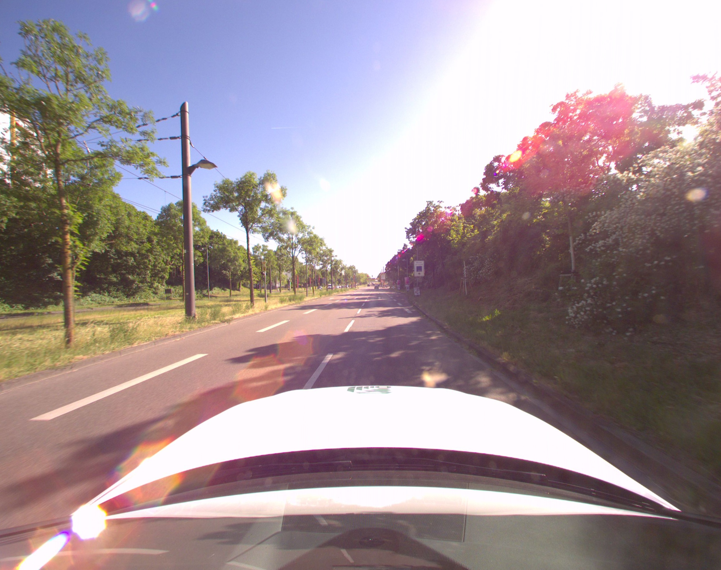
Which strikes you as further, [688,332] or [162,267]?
[162,267]

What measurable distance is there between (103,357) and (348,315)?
9.20 meters

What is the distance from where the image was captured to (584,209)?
993 cm

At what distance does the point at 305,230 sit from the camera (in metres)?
26.6

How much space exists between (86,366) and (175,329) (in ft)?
10.5

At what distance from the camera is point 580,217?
10.1 metres

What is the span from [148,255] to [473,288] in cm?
3142

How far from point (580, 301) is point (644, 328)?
4.01ft

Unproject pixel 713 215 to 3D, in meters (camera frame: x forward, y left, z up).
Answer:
(4.58, -5.90, 1.13)

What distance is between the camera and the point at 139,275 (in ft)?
107

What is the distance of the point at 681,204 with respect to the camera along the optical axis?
5004 millimetres

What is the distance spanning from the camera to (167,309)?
1845 centimetres

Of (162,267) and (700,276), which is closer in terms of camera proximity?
(700,276)

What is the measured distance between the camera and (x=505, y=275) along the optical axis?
17020mm

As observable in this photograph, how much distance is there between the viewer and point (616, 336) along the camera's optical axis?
5594 millimetres

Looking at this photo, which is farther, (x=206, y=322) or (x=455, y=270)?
(x=455, y=270)

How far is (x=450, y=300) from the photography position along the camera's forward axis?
56.8 feet

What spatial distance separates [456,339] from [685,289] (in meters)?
4.71

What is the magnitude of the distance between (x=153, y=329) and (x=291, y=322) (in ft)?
14.9

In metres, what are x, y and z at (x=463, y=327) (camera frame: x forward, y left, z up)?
(8.31, -3.01, -1.33)

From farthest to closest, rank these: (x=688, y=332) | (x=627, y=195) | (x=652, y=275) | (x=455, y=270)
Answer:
(x=455, y=270)
(x=627, y=195)
(x=652, y=275)
(x=688, y=332)

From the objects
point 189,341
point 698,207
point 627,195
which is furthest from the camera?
point 189,341

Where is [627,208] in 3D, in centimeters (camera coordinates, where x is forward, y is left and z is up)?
(566, -550, 156)
